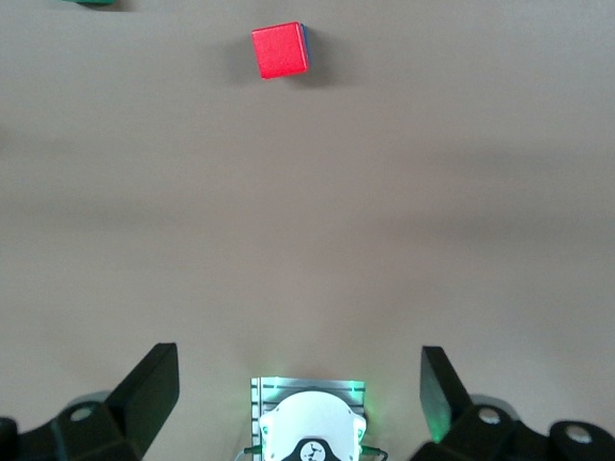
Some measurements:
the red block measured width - 0.052 metres
